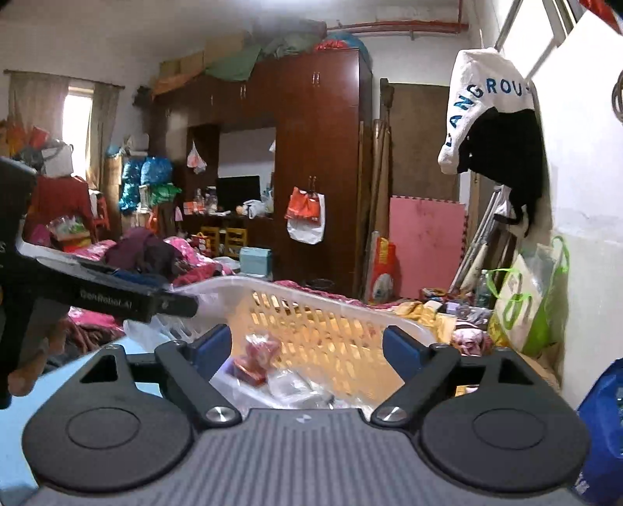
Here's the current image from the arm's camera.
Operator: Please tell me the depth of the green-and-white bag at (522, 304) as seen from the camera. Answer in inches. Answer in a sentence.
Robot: The green-and-white bag at (522, 304) appears at a camera distance of 27.6 in.
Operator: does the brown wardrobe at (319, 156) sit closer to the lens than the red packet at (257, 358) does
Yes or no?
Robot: no
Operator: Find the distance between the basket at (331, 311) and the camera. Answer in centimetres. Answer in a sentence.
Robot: The estimated depth of the basket at (331, 311) from the camera is 33.6 cm.
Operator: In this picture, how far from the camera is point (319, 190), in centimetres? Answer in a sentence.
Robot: From the viewpoint of this photo, point (319, 190) is 242.2 cm away.
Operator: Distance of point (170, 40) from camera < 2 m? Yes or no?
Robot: no
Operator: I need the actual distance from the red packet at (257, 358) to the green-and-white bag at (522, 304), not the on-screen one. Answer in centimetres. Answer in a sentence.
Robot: The real-world distance between the red packet at (257, 358) and the green-and-white bag at (522, 304) is approximately 79.8 cm.
